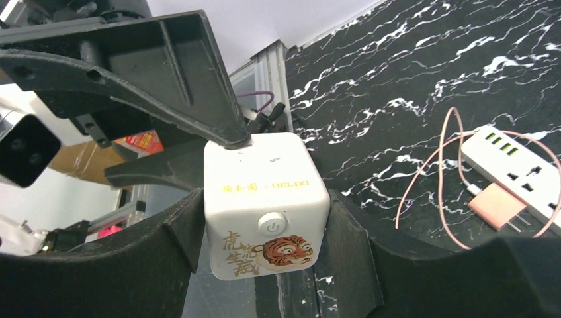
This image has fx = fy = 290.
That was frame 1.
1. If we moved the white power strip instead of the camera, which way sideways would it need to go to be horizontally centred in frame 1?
left
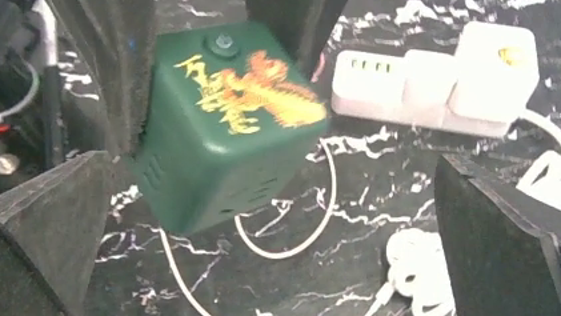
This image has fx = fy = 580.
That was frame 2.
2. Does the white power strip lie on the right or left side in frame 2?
right
